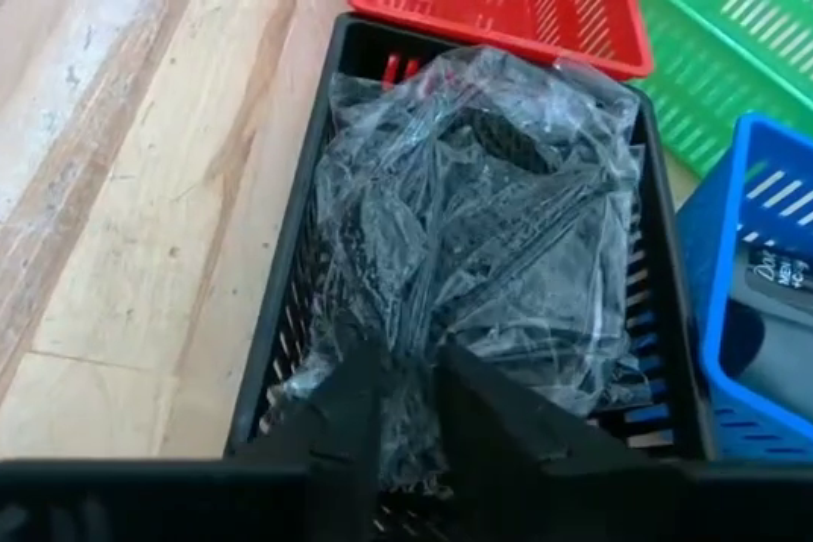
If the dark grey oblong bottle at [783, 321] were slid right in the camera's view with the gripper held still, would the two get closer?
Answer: No.
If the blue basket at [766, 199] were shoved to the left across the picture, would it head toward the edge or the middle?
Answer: The middle.
